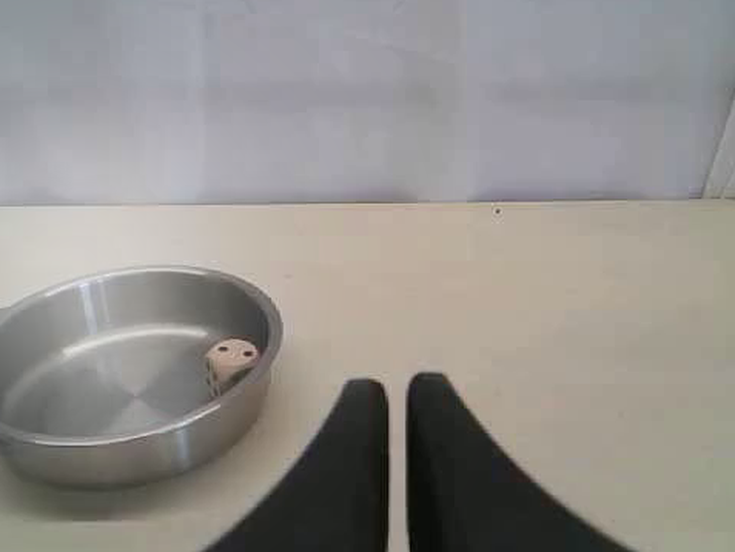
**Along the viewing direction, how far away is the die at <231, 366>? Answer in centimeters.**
About 44.4cm

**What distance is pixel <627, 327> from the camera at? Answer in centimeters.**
About 53.7cm

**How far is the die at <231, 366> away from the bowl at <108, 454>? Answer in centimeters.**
About 9.6cm

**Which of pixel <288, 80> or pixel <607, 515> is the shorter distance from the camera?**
Pixel <607, 515>

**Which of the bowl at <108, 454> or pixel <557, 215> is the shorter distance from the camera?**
The bowl at <108, 454>

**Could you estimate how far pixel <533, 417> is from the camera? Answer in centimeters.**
About 45.1cm

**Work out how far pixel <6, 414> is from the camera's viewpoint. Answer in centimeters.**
About 44.1cm

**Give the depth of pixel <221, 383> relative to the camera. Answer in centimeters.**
About 45.0cm

